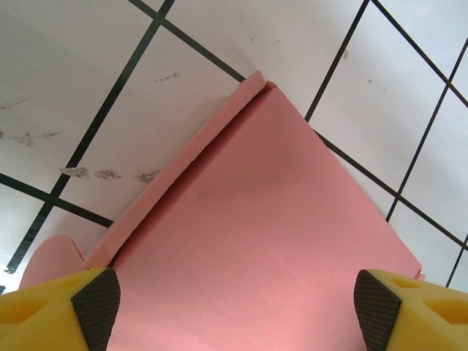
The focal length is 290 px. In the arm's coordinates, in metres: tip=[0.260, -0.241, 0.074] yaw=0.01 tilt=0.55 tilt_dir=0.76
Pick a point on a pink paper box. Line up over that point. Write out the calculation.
Pink paper box: at (246, 244)
Going straight down, the gripper lands at: (211, 257)
Gap right in the image ≈ 0.015 m
Gap up in the image ≈ 0.004 m
Image right, in the arm's axes = (cos(yaw), sin(yaw)) = (cos(0.01), sin(0.01)) = (1.000, 0.010)
Image up, in the arm's axes = (-sin(yaw), cos(yaw)) = (-0.010, 1.000)
Move = gap right * image right + gap up * image up = 0.015 * (1.000, 0.010) + 0.004 * (-0.010, 1.000) = (0.015, 0.004) m
Goal = tip + move = (0.260, -0.241) + (0.015, 0.004) = (0.275, -0.237) m
Length of the move = sqrt(0.015^2 + 0.004^2) = 0.016 m
Lined up to begin with (within 0.02 m)? 0.016 < 0.02, so yes
